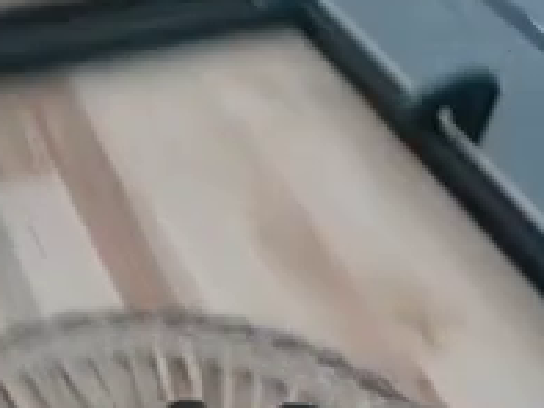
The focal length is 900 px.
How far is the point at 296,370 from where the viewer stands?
0.46 m

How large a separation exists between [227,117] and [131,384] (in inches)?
9.37

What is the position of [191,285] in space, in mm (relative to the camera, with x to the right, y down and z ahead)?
(-46, 46, 495)

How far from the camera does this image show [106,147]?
0.57 m

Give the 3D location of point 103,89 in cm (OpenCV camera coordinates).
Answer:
(-11.9, -7.9, 62.1)

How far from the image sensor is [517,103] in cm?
231.4

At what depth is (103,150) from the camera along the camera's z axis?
572 millimetres

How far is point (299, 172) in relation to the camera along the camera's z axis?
0.58 meters

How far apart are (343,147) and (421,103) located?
5.7 centimetres

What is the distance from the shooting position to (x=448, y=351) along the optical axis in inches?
19.06

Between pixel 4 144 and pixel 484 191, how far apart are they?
0.30 metres

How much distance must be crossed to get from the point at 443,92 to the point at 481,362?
0.655ft

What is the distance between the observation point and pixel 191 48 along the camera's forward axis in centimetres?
67.2

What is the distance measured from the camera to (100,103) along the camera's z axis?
60.9cm

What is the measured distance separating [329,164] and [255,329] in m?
0.16

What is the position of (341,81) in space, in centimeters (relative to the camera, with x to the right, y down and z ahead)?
(4.7, -8.7, 66.3)

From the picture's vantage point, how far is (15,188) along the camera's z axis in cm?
53.4
